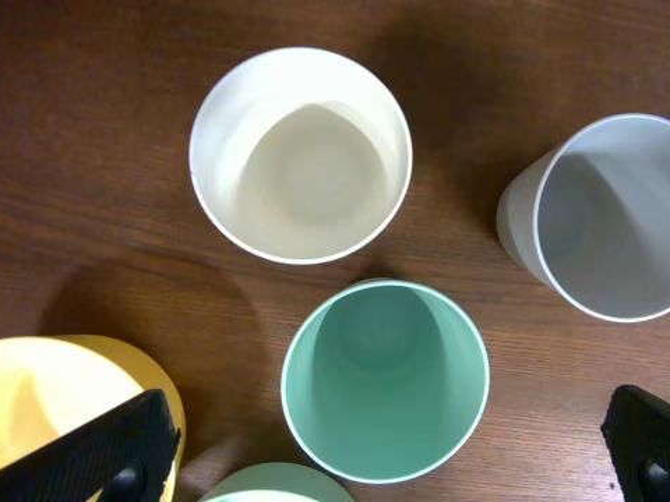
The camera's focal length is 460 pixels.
### If this photo were mirrored top-to-bottom, would the green cup @ (385, 371) appear on the left or right of the white cup @ (612, 218)?
left

### To bring the green cup @ (385, 371) toward the white cup @ (612, 218), should the gripper drag it rightward in the image?
yes

### Trimming the image upward from its lower edge, which of the white cup @ (612, 218) or the green cup @ (385, 371) is the first to be trimmed off?
the green cup

